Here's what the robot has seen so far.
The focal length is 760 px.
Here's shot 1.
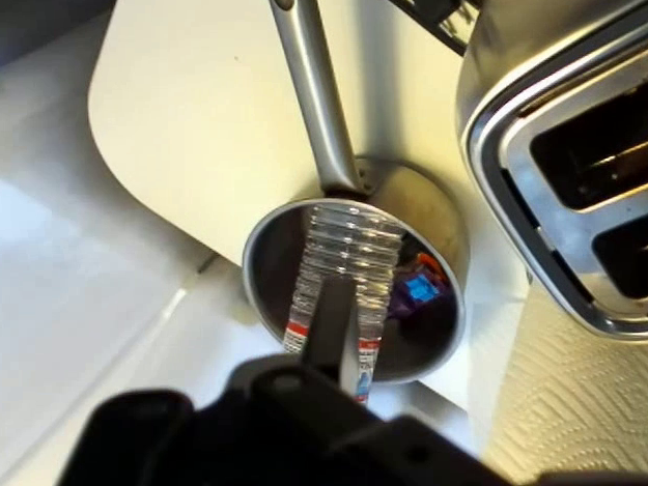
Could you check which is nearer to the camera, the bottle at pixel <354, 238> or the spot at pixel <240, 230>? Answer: The bottle at pixel <354, 238>.
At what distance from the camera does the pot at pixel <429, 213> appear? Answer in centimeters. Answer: 48.0 cm.
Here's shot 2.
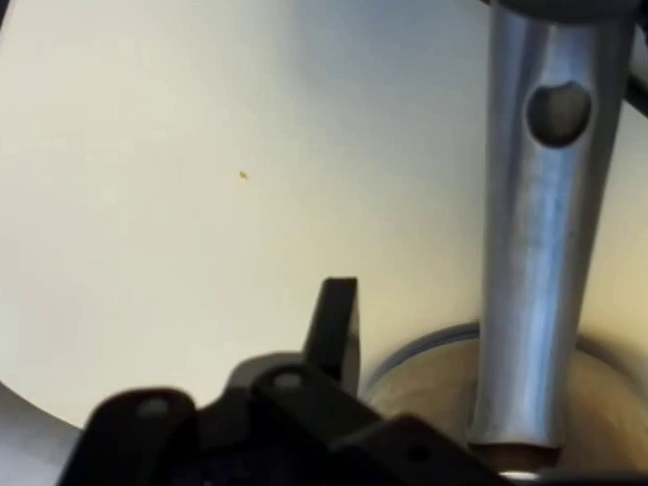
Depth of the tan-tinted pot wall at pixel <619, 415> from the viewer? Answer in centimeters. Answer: 26.2 cm.
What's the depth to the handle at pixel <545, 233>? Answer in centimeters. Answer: 14.6 cm.
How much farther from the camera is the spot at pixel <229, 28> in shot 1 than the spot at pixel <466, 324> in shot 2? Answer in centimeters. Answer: 21.7 cm.
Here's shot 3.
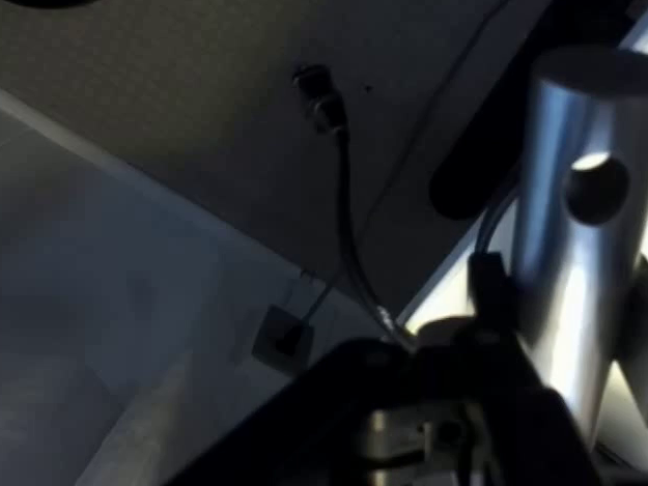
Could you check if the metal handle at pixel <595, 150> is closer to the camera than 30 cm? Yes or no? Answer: Yes.
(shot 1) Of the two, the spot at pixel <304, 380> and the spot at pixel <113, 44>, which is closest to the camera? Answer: The spot at pixel <304, 380>.
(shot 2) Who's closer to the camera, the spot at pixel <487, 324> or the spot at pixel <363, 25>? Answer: The spot at pixel <487, 324>.
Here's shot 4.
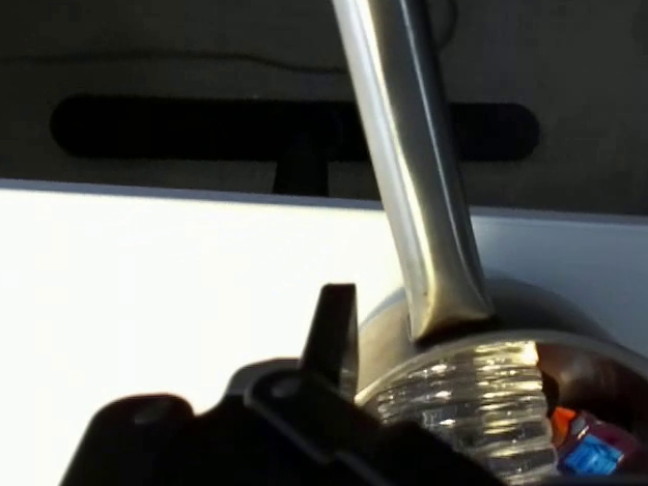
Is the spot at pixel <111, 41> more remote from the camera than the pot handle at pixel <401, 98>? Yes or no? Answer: Yes.
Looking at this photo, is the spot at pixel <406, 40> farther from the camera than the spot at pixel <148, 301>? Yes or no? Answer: No.
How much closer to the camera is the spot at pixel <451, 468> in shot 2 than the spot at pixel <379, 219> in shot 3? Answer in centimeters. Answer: 99.9 cm.
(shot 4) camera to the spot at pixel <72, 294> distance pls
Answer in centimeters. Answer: 31.7 cm.
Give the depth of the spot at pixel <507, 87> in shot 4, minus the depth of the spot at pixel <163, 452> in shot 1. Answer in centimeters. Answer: 93.3 cm.
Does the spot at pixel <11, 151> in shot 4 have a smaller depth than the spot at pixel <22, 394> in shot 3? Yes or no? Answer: No.
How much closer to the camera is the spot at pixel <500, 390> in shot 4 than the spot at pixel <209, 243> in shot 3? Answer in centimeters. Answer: 82.0 cm.
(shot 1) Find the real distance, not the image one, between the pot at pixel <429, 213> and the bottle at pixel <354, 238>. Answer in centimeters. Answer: 5.1 cm.
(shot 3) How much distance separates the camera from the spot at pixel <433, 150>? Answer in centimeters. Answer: 102.7 cm.
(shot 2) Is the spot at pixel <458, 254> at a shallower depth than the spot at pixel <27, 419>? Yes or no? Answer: Yes.
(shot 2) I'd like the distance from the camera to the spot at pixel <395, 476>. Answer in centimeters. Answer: 8.8 cm.
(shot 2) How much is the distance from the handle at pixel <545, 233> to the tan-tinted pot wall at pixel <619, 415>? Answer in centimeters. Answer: 14.6 cm.
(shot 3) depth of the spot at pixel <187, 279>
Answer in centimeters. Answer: 101.5 cm.
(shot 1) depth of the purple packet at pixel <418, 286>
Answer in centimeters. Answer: 51.6 cm.
